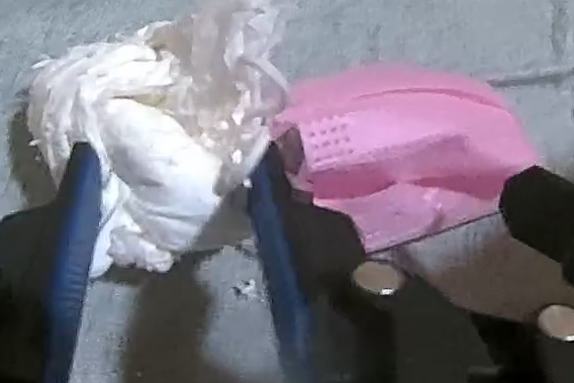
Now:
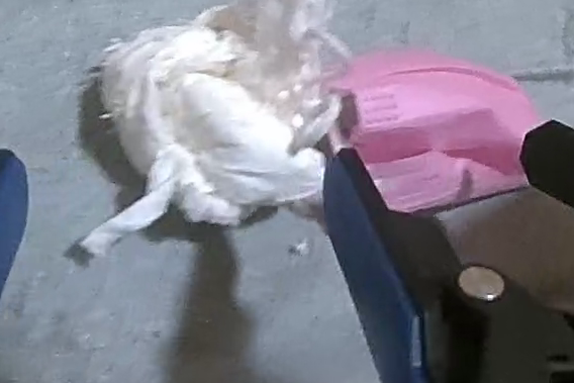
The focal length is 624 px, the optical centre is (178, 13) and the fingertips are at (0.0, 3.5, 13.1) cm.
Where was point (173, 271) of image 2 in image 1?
[105, 319]
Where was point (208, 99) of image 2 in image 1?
[129, 132]
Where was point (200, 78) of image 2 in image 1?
[125, 106]
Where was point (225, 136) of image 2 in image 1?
[148, 173]
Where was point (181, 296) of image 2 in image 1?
[115, 348]
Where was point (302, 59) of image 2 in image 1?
[240, 88]
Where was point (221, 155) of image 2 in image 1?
[144, 194]
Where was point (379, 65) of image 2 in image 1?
[338, 89]
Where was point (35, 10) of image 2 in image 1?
out of view
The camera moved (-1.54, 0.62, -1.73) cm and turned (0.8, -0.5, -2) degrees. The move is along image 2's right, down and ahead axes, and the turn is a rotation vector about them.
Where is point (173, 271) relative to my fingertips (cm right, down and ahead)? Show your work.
In image 1: (105, 319)
Lens distortion: too large to triangulate
Depth by eye ≈ 14.3 cm
Right of the camera ≈ -0.1 cm
Down from the camera ≈ 6.3 cm
Offset = (right, down, depth) - fingertips = (-0.1, 6.3, 14.3) - (0.0, 3.5, 13.1) = (-0.1, 2.8, 1.2) cm
Would the fingertips close on that exact spot? no
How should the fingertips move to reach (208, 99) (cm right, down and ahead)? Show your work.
In image 1: (129, 132)
Lens distortion: small
Corrected for the turn = (129, 132) rotated by (-0.8, 0.5, 2) degrees = (130, 139)
Shift in x = 130 - 208 = -78 px
Pixels from centre = 130 - 178 = -48 px
Depth = (focal length · move right - pixels from centre · move ahead) / shift = (624 · (-1.54) - (-48) · (-1.73)) / (-78) = (-960.96 - 83.04) / (-78) = -1044 / (-78) = 13.4 cm
Right of the camera = (x - centre x) · depth / focal length = (208 - 178) · 13.4 / 624 = 0.6 cm
Down from the camera = (y - centre y) · depth / focal length = (99 - 13) · 13.4 / 624 = 1.8 cm
Offset = (right, down, depth) - fingertips = (0.6, 1.8, 13.4) - (0.0, 3.5, 13.1) = (0.6, -1.7, 0.3) cm
Would the fingertips close on that exact spot? maybe
